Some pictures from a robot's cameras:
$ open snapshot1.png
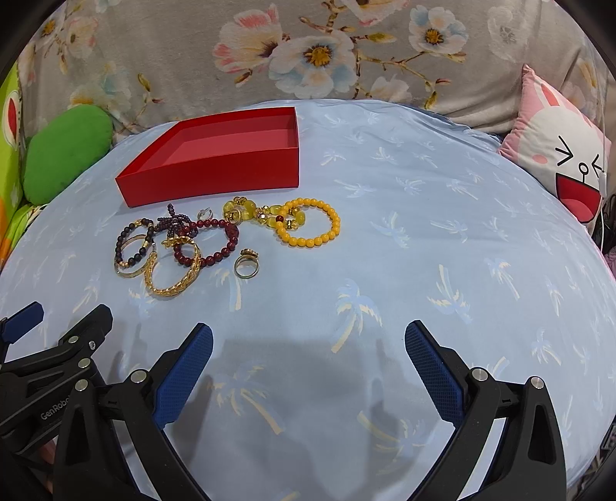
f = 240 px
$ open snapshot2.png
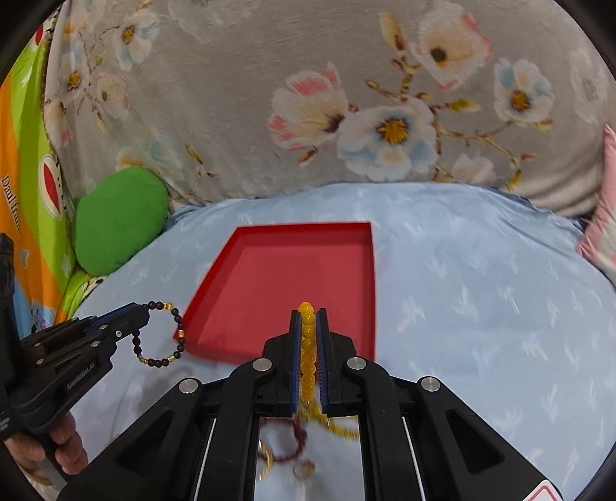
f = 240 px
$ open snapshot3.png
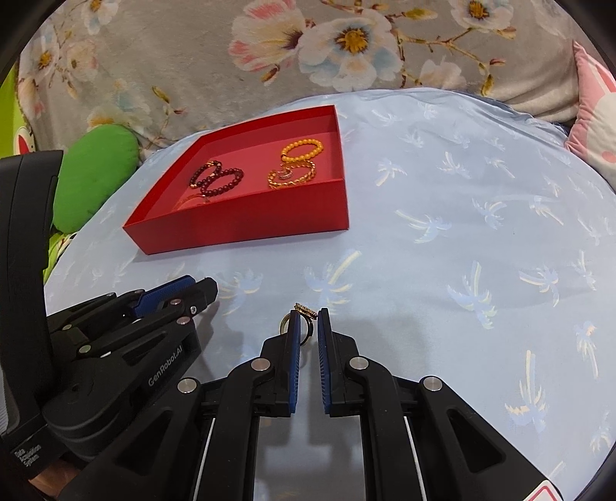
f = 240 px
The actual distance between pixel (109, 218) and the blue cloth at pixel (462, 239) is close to 56.9 cm.
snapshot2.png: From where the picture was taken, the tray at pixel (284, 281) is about 36.9 cm away.
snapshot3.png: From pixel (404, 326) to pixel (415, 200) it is 13.0 cm.
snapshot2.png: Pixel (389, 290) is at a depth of 32.2 cm.
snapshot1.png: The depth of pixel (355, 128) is 41.6 cm.
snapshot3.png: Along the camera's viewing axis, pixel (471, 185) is 21.0 cm out.
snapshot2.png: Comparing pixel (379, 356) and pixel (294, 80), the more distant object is pixel (294, 80).
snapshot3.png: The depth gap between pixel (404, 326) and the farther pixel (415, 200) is 7.1 cm.
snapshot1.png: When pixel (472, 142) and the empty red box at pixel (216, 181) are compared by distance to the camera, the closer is the empty red box at pixel (216, 181).
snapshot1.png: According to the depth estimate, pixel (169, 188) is 24.1 cm from the camera.
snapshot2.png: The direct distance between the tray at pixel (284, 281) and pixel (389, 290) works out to 15.9 cm.
